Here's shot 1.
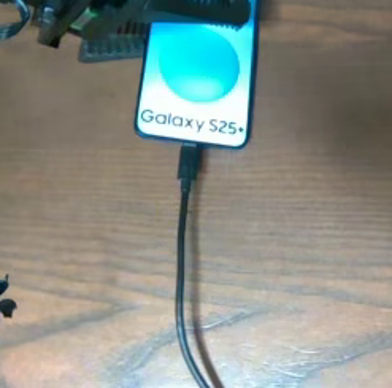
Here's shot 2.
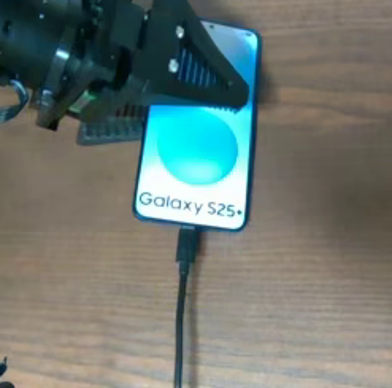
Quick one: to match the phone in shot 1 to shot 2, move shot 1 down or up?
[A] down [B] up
[A] down
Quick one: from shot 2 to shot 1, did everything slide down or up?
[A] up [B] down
[A] up
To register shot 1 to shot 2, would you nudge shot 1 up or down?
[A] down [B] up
[A] down
